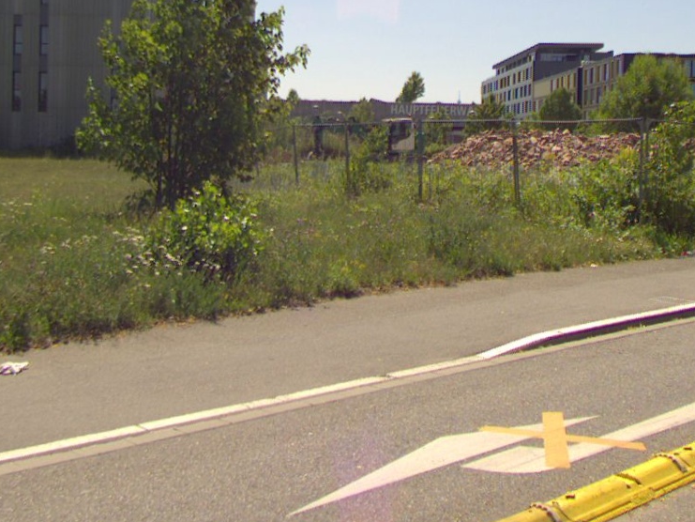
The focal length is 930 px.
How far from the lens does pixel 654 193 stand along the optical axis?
48.0 feet

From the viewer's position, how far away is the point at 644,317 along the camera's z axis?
882 cm

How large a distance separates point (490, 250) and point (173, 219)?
155 inches

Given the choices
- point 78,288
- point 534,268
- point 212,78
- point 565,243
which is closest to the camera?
point 78,288

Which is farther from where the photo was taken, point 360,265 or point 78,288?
point 360,265

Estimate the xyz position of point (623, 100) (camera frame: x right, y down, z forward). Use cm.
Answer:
(2121, -1196, 7228)

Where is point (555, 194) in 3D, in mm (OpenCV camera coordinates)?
(3935, -1221, 17855)

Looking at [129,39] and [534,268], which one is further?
[129,39]

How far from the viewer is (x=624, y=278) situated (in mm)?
11094

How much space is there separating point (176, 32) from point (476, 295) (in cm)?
822

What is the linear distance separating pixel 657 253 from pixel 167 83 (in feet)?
28.8

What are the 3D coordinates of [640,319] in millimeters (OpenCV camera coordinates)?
(2638, 491, 8701)

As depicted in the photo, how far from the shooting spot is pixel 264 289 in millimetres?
8724

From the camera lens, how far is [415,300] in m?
9.22

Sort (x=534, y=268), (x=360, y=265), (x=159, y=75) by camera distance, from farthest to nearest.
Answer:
(x=159, y=75)
(x=534, y=268)
(x=360, y=265)

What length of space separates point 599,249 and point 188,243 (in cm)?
621

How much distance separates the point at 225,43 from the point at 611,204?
7186 mm

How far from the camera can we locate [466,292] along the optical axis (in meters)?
9.72

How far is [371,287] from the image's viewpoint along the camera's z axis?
969 cm

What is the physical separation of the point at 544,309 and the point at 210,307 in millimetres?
3139

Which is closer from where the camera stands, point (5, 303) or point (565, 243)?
point (5, 303)

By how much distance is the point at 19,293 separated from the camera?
7539 mm

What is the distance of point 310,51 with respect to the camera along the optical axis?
53.8 feet
